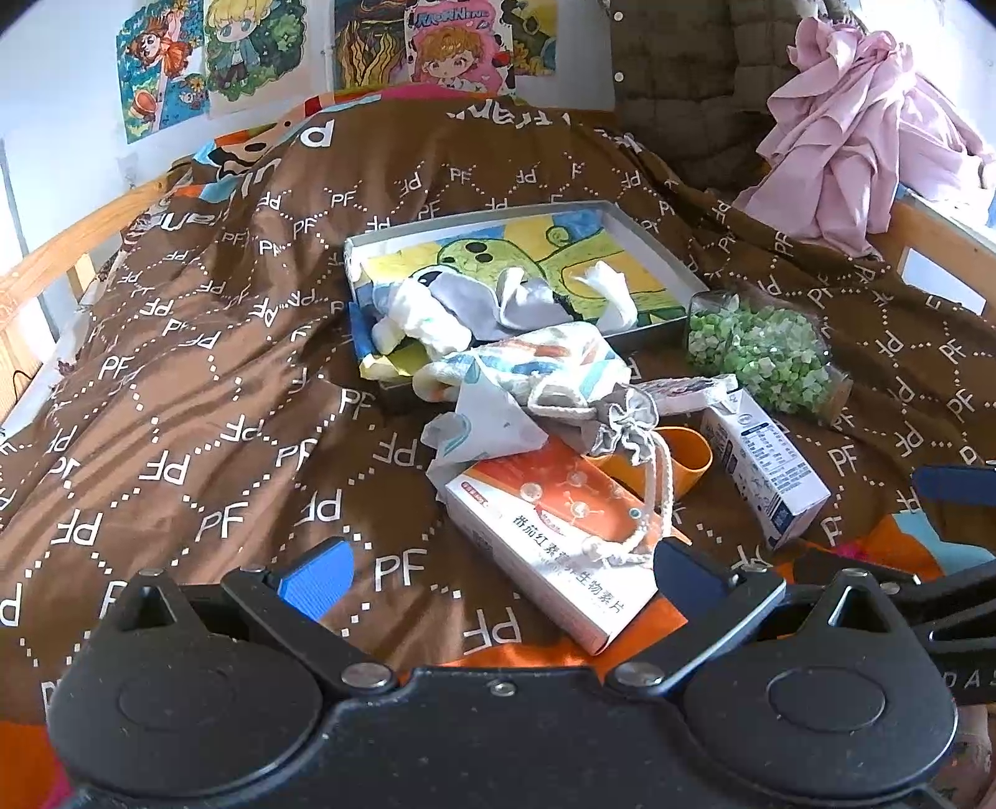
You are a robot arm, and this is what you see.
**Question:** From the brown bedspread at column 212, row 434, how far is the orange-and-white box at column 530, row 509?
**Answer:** 23.1 centimeters

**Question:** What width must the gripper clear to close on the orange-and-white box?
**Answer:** 8.2 centimeters

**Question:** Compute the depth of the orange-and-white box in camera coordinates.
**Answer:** 25.6 centimeters

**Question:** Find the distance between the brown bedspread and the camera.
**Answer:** 28.9 centimeters

